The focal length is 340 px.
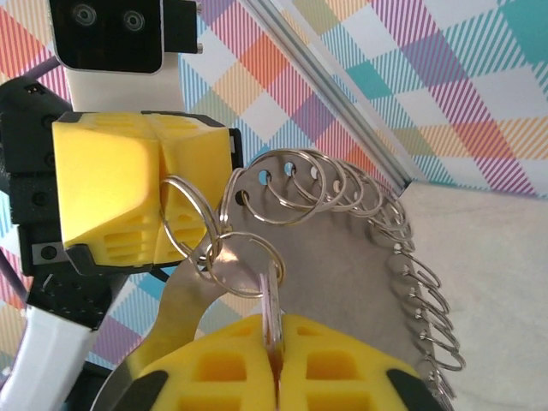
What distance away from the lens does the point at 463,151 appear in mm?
659

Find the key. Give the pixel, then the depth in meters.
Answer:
[271, 300], 0.083 meters

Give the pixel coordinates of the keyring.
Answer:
(290, 213)

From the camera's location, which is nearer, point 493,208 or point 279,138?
point 493,208

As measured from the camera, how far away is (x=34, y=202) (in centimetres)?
13.4

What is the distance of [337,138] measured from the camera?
85.1cm

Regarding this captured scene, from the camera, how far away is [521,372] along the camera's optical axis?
43.1 cm

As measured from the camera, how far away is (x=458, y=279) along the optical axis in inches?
23.03

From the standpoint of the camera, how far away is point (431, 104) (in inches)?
24.40

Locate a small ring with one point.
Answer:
(227, 272)

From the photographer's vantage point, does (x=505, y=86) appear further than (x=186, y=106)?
No

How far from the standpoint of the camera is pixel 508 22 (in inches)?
16.02

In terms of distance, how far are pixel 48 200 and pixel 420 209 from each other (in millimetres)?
777

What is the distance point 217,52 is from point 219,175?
2.346ft

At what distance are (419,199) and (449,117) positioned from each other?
9.54 inches

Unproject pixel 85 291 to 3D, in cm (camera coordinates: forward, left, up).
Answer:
(23.8, 13.1, -6.0)

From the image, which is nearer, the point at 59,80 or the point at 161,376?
the point at 161,376

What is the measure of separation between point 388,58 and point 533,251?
0.401 metres

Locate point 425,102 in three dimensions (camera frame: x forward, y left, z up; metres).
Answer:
(0.627, -0.291, 0.196)

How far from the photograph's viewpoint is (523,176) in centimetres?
59.3
